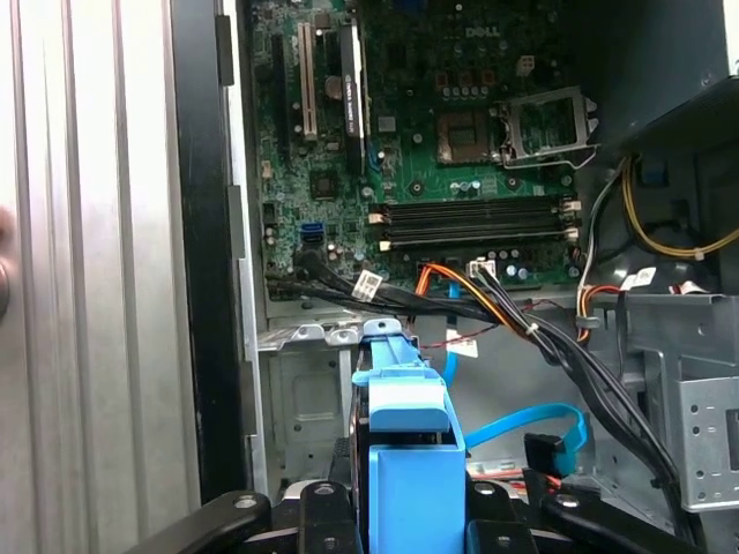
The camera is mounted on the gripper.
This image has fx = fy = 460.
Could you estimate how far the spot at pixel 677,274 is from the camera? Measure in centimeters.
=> 35 centimeters from the camera.
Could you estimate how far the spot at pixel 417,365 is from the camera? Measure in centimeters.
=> 14 centimeters from the camera.
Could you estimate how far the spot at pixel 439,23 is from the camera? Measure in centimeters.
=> 36 centimeters from the camera.
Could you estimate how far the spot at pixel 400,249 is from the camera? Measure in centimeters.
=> 34 centimeters from the camera.
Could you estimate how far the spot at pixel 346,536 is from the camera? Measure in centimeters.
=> 9 centimeters from the camera.
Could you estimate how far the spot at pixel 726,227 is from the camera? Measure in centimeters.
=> 34 centimeters from the camera.
